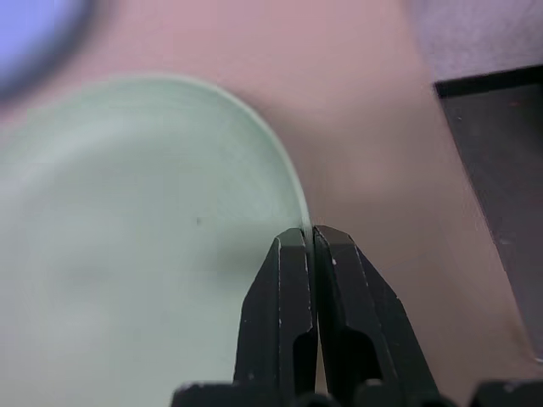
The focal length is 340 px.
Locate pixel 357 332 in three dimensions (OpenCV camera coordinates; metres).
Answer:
(0.017, 0.024, 0.063)

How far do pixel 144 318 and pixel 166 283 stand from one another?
0.60 inches

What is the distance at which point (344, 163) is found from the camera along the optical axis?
14.0 centimetres

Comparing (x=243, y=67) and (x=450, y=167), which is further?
(x=243, y=67)

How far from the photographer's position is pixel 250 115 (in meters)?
0.13

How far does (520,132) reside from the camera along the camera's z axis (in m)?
0.85

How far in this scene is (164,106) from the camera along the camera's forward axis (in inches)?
5.56

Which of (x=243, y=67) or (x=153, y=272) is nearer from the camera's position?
(x=153, y=272)

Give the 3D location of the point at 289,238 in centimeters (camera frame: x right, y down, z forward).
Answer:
(0.6, 0.9, 9.1)

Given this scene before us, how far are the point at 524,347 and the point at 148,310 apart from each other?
5.10 inches

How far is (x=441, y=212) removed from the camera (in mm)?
127

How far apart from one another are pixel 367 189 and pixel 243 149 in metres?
0.05

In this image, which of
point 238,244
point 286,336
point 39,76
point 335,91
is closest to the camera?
point 286,336

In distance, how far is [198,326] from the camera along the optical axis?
0.12 m

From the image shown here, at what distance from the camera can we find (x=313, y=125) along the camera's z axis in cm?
15.0

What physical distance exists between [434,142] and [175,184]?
0.364 feet

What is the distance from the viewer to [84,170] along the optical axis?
15.5cm

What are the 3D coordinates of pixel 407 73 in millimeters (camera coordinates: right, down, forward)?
(67, -62, 156)

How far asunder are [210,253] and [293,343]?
0.07 m

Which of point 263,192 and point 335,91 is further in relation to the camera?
point 335,91

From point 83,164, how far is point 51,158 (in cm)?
1.9

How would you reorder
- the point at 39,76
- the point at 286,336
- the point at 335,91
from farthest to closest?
the point at 39,76 → the point at 335,91 → the point at 286,336

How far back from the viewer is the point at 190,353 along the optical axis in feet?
0.39
